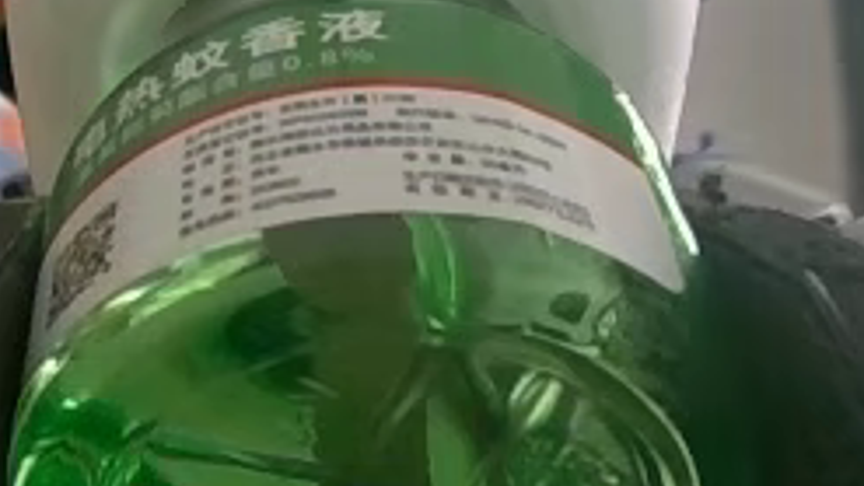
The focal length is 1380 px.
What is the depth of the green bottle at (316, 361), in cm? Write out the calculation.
True span: about 3.5 cm
Endpoints: (29, 369), (683, 351)
Apparent span = sqrt((683 - 29)^2 + (369 - 351)^2) = 654 px
Depth = focal length * true span / apparent span = 1380 * 3.5 / 654 = 7.4 cm
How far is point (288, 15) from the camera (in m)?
0.083
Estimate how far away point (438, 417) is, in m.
0.076
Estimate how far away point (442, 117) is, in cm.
7.5
